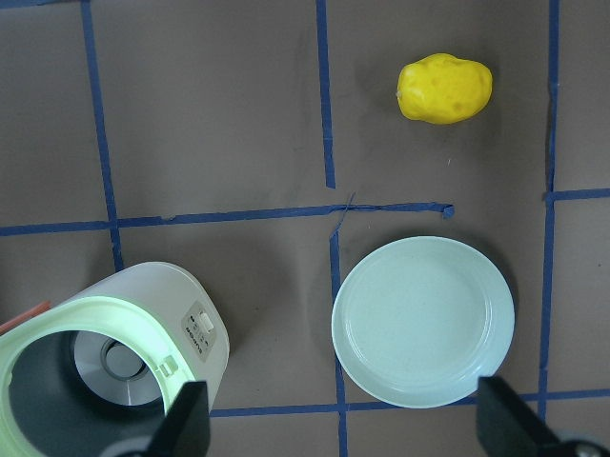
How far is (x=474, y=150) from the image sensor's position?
1.555 feet

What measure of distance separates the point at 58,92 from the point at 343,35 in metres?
0.31

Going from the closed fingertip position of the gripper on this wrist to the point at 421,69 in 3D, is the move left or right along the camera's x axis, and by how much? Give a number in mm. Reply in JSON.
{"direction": "right", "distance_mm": 93}

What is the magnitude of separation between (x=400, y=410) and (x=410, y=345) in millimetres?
89

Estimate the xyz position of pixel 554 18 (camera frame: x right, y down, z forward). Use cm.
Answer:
(24.9, -21.2, 44.8)

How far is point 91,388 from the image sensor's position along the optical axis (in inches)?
18.20

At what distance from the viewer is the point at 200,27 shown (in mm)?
455

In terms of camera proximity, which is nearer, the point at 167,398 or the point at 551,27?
the point at 167,398

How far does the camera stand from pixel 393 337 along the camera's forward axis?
505 mm

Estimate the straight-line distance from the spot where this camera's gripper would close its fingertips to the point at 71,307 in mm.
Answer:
268

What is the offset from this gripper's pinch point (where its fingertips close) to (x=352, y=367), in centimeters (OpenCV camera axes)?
(3.6, 10.1, 33.7)

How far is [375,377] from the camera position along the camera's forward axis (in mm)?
506

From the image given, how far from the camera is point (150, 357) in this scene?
332mm

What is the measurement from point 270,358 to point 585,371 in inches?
14.70

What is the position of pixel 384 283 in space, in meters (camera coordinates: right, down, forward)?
(0.082, 0.064, 0.491)

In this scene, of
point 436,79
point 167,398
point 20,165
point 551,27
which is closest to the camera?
point 167,398

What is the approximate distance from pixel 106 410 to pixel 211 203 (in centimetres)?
24.4

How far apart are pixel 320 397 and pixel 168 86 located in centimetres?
39.5

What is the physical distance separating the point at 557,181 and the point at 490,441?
1.374 feet

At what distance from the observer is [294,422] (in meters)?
0.54

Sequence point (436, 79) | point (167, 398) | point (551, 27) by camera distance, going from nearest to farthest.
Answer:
point (167, 398) < point (436, 79) < point (551, 27)

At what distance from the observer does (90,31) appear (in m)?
0.46

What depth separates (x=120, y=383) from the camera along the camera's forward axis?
460mm

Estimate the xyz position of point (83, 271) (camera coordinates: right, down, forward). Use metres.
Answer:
(-0.261, 0.053, 0.504)

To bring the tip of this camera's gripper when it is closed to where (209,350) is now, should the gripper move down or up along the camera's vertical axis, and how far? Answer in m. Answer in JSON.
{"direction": "down", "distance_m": 0.057}

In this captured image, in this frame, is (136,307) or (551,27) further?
(551,27)

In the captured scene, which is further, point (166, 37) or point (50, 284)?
point (50, 284)
